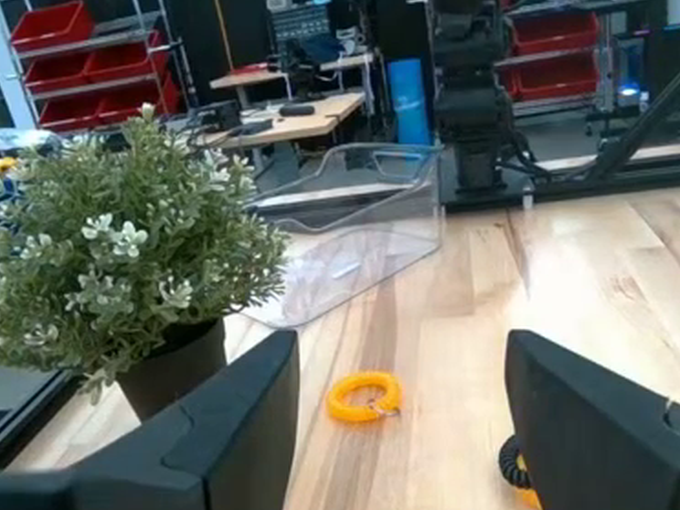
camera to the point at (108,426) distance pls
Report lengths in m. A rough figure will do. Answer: 0.46 m
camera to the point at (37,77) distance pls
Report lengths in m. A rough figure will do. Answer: 4.96 m
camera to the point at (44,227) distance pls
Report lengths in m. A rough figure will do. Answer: 0.34 m
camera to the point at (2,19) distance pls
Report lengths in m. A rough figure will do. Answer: 4.78 m
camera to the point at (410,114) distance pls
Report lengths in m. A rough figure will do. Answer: 4.20 m
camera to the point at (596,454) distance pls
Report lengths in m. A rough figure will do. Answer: 0.07 m
